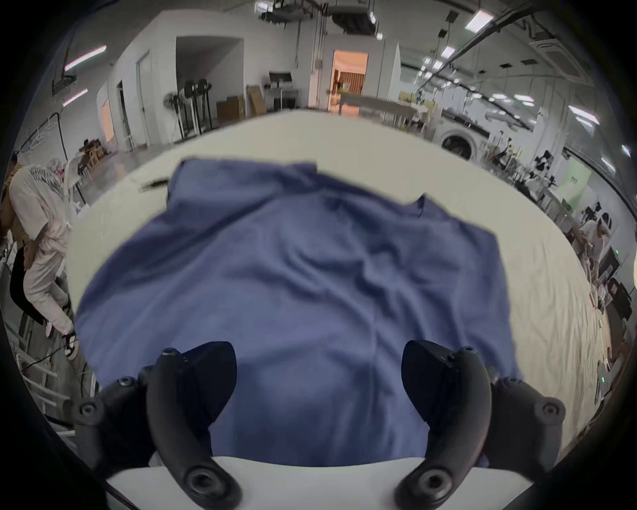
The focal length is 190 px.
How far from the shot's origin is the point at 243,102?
3.468 meters

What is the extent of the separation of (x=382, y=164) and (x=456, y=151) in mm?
1962

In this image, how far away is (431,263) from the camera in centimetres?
19.0

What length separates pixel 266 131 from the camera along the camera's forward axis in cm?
48.1

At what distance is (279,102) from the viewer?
4125 mm

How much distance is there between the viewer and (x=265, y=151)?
0.358m

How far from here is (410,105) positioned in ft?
4.022

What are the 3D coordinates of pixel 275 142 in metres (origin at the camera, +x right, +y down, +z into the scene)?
(-0.109, -0.282, 0.406)

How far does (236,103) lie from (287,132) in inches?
193.48

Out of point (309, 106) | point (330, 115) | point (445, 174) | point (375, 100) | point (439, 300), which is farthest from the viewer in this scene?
point (309, 106)

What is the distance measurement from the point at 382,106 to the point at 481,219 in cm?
171.1

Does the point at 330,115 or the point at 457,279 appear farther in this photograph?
the point at 330,115

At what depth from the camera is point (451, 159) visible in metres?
0.575

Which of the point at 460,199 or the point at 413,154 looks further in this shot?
the point at 413,154

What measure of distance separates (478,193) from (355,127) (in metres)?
0.512

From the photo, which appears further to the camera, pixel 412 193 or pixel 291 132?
pixel 291 132

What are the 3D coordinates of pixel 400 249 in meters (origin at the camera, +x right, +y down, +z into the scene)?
(0.092, -0.007, 0.199)

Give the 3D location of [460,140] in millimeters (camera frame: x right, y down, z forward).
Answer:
(1463, -1189, 1329)

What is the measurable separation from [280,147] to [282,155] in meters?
0.052

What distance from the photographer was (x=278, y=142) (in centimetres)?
40.3

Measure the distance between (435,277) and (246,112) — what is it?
5556 mm

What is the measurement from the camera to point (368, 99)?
4.333 ft

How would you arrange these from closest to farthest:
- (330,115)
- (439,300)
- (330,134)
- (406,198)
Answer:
(439,300)
(406,198)
(330,134)
(330,115)
